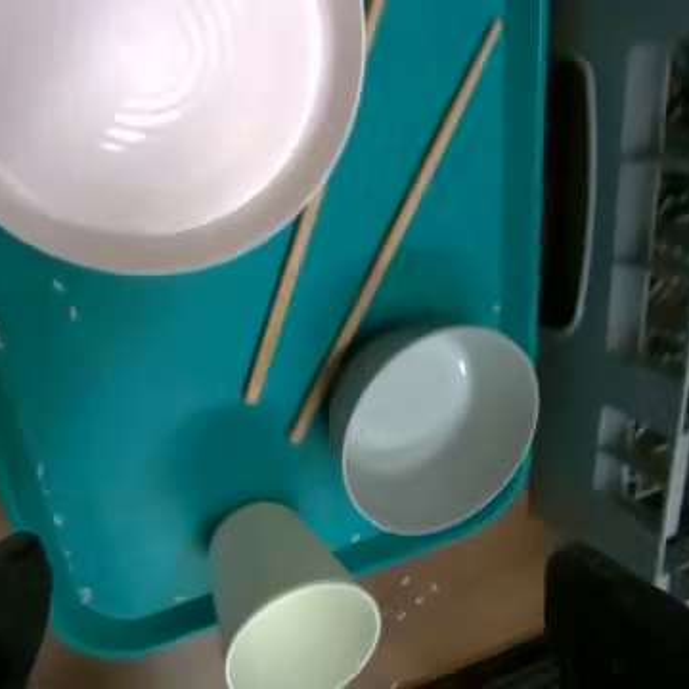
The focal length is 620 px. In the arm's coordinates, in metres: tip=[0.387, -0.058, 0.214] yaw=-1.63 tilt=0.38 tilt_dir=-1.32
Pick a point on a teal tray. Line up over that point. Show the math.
Teal tray: pixel (131, 450)
Spot straight below the gripper: (134, 279)
Gap right in the picture ≈ -0.007 m
Gap up in the picture ≈ -0.093 m
Picture right, in the arm's axes = (cos(yaw), sin(yaw)) = (cos(-1.63), sin(-1.63)) = (-0.059, -0.998)
Picture up, in the arm's axes = (-sin(yaw), cos(yaw)) = (0.998, -0.059)
Move = gap right × picture right + gap up × picture up = -0.007 × (-0.059, -0.998) + (-0.093) × (0.998, -0.059) = (-0.092, 0.012) m
Target = tip + move = (0.387, -0.058) + (-0.092, 0.012) = (0.295, -0.046) m
Distance to move = √((-0.092)² + 0.012²) = 0.093 m
Lined up before the move (within 0.02 m)? 0.093 ≥ 0.02, so no
